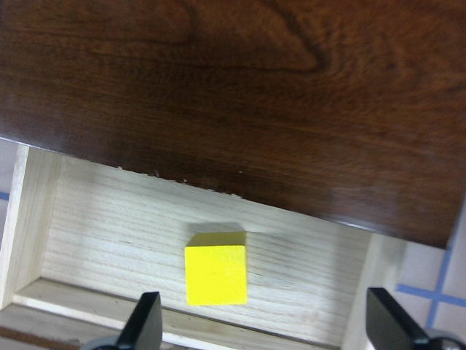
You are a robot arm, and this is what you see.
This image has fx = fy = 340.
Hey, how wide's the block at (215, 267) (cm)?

4.9

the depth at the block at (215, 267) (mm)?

272

